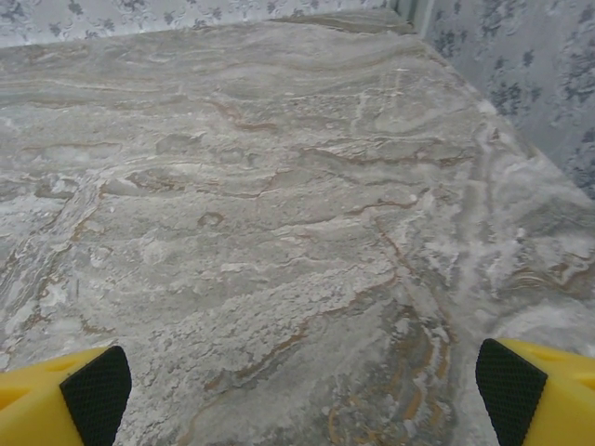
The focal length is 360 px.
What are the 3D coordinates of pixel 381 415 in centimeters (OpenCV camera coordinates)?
(3.4, 8.0, 14.9)

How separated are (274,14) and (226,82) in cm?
16.3

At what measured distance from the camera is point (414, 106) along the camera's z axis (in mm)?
290

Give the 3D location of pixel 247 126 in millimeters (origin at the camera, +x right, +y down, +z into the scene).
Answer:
(-38, -72, 269)

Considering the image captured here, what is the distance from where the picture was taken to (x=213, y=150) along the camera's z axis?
25.3cm

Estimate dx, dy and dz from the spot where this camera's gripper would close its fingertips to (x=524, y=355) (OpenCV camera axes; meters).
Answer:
(0.048, -0.007, -0.015)

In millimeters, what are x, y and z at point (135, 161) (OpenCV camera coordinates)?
(-111, -42, 245)

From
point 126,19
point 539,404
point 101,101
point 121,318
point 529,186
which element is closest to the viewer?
point 539,404

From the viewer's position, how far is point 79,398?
0.075 meters

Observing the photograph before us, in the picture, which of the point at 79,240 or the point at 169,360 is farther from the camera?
the point at 79,240

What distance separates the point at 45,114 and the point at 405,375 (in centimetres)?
30.9

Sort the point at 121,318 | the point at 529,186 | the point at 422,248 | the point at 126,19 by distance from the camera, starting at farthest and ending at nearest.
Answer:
the point at 126,19
the point at 529,186
the point at 422,248
the point at 121,318

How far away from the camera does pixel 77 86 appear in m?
0.302

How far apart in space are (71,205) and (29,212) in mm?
24

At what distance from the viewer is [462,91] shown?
0.304 meters

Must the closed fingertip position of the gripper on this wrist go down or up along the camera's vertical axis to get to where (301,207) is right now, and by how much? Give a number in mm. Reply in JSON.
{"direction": "up", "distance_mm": 45}

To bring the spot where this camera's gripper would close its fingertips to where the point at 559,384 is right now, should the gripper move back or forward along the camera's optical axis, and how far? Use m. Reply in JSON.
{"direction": "back", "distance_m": 0.027}

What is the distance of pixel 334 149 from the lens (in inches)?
10.03

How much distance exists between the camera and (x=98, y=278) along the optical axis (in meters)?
0.188

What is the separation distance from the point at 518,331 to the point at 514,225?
2.73 inches

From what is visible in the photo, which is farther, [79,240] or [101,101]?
[101,101]

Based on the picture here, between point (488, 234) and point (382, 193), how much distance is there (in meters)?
0.066

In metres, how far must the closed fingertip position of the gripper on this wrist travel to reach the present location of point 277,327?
0.082

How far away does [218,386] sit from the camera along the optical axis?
15.6cm

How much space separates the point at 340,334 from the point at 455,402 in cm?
5.5

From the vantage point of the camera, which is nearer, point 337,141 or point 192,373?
point 192,373

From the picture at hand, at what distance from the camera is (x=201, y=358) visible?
163 mm
